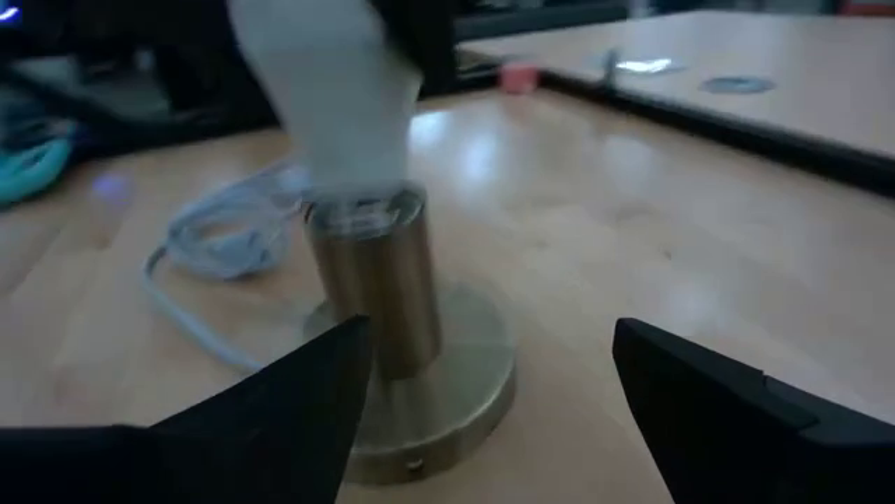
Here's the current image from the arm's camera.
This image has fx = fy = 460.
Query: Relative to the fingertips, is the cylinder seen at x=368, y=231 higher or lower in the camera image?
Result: The cylinder seen at x=368, y=231 is higher in the camera image.
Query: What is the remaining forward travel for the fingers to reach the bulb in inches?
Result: Around 1.7 inches to go.
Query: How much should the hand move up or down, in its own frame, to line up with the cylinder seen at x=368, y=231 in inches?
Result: 0.5 inches up.
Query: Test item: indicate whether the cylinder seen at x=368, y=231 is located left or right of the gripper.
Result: left
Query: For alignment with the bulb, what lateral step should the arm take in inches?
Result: Should be 1.7 inches to the left.
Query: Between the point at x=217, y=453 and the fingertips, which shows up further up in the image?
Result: The fingertips are further up in the image.
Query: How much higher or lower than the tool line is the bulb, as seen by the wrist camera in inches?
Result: Moving 2.2 inches up aligns it.
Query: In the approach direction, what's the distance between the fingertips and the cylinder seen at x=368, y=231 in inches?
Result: Approximately 1.5 inches.
